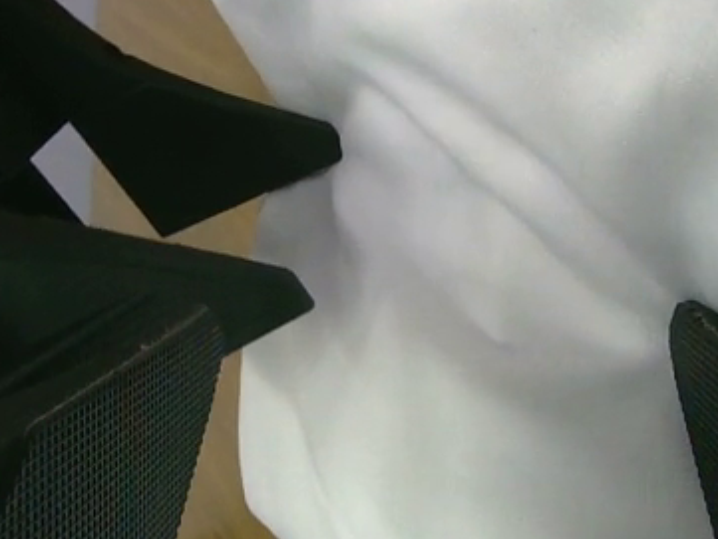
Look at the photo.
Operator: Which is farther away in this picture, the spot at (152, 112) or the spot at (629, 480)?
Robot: The spot at (152, 112).
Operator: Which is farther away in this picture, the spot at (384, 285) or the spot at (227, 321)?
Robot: The spot at (384, 285).
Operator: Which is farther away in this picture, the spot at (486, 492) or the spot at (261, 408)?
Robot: The spot at (261, 408).
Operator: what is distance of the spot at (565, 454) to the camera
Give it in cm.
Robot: 16.2 centimeters.
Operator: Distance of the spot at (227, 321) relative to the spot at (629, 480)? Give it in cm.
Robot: 9.7 centimeters.
